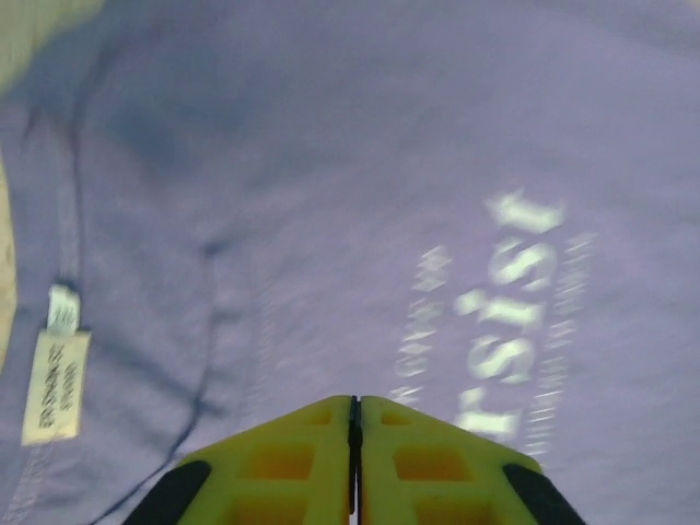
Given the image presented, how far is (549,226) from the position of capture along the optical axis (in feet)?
0.74

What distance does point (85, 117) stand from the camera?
0.521 ft

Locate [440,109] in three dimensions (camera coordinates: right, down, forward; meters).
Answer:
(0.043, -0.073, 0.203)

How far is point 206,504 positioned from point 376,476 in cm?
2.3

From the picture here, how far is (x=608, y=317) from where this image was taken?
24.0 cm

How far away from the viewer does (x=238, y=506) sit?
0.06m

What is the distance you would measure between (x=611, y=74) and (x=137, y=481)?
1.010ft

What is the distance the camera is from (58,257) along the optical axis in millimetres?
158

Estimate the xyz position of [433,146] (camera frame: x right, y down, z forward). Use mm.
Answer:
(40, -55, 203)

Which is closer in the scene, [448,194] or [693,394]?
[448,194]

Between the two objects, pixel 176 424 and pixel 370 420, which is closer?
pixel 370 420

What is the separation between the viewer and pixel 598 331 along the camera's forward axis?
23.8cm

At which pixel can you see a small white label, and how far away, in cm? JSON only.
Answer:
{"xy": [54, 373], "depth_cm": 15.8}

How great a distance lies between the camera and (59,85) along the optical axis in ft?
0.51

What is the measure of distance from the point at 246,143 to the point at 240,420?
11.7 cm

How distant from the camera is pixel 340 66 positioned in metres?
0.19

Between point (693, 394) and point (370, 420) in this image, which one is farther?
point (693, 394)

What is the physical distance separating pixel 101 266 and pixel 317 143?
0.329 feet
